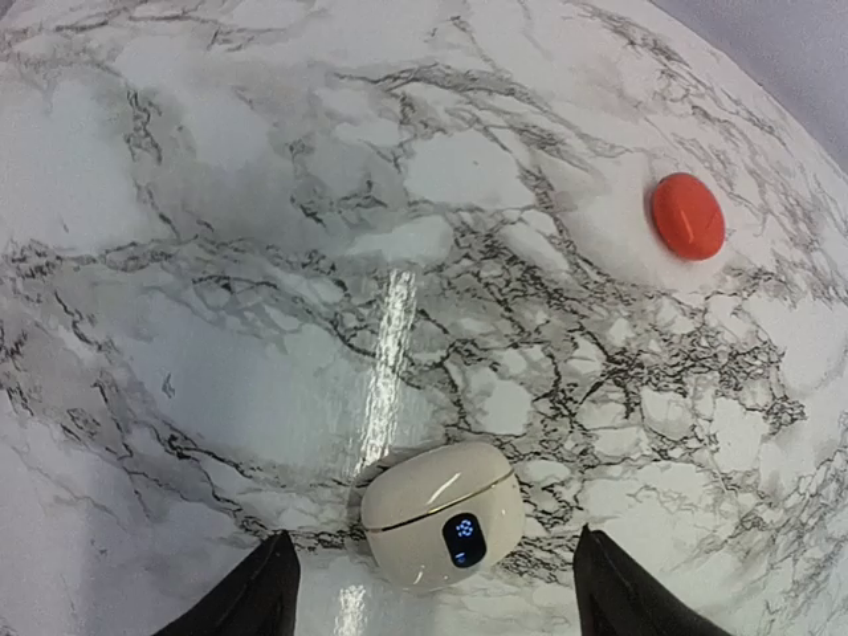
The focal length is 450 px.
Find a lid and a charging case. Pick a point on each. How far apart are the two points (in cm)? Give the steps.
Lid: at (440, 477), depth ≈ 13.5 cm
Charging case: at (443, 513), depth ≈ 12.9 cm
Gap in the image plane ≈ 1.0 cm
Depth gap = 13.5 - 12.9 = 0.6 cm
Total distance = sqrt(gap in the image plane^2 + depth gap^2) = sqrt(1.0^2 + 0.6^2) = 1.2 cm
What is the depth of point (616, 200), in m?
0.206
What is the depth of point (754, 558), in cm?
20.2
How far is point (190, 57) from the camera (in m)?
0.151
